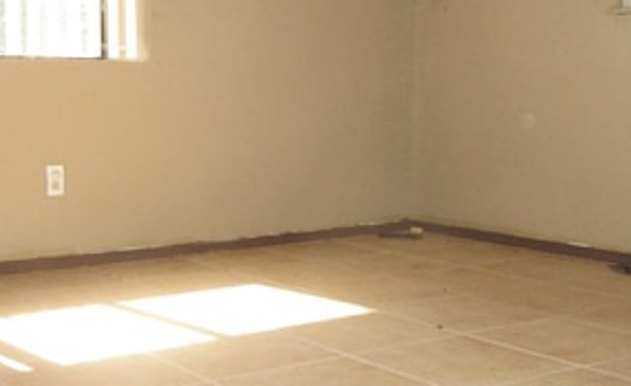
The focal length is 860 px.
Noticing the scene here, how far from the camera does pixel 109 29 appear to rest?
11.3 ft

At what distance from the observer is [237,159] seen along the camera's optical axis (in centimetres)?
386

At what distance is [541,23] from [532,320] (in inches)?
66.4

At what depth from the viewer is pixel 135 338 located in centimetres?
244

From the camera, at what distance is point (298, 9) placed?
4.00 m

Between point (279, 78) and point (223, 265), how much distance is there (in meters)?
0.96

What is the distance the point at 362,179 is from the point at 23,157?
68.5 inches

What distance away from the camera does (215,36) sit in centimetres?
373

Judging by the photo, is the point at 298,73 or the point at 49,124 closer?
the point at 49,124

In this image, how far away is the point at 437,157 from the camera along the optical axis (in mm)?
4416

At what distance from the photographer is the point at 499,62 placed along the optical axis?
4074 mm

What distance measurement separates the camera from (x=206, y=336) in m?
2.48

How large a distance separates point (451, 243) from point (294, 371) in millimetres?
2057

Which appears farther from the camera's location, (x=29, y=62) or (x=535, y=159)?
(x=535, y=159)

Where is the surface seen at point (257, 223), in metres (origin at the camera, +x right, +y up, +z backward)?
(-0.27, -0.14, -3.97)

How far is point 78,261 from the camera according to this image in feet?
11.3

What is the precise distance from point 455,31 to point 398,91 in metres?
0.42

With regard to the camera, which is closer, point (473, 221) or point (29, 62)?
point (29, 62)

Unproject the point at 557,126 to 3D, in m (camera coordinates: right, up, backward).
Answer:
(1.07, 0.30, -3.87)

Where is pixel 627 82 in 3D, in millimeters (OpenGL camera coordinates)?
(1285, 460, -3591)

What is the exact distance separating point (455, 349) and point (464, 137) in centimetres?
203
